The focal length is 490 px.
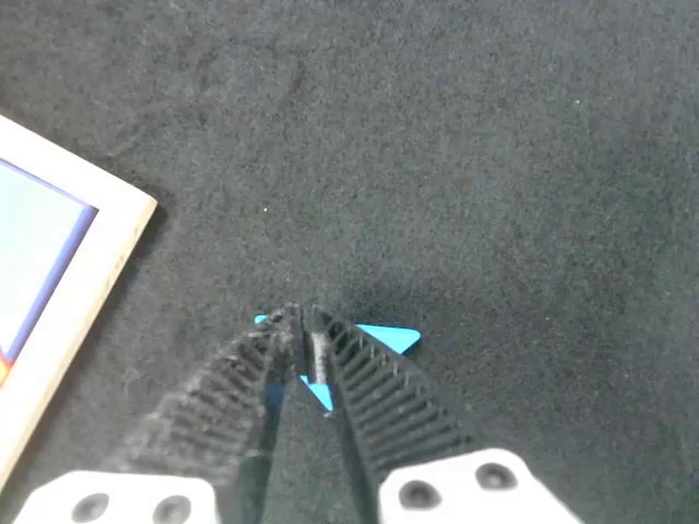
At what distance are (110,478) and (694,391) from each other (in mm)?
171

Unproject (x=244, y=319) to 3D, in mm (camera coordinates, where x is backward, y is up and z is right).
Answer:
(-148, -19, -30)

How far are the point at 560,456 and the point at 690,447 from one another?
0.145 feet

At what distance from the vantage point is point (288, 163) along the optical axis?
0.489 feet

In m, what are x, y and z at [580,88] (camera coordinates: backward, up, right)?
(-0.156, 0.052, 0.074)

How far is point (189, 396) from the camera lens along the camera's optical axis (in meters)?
0.10

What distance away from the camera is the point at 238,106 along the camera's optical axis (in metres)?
0.15

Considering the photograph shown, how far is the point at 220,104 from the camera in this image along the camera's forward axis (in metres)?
0.15

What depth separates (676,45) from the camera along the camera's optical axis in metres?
0.16

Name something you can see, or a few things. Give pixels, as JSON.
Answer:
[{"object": "light blue triangle", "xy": [390, 337]}]

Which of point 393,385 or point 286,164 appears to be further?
point 286,164

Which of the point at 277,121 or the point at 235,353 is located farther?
the point at 277,121

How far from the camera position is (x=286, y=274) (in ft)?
0.49

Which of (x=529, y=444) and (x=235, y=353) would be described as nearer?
(x=235, y=353)

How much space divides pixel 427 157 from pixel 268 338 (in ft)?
0.25

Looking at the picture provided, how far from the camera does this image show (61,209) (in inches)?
5.55

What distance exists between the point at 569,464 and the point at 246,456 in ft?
0.39

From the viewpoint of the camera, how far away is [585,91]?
156 mm
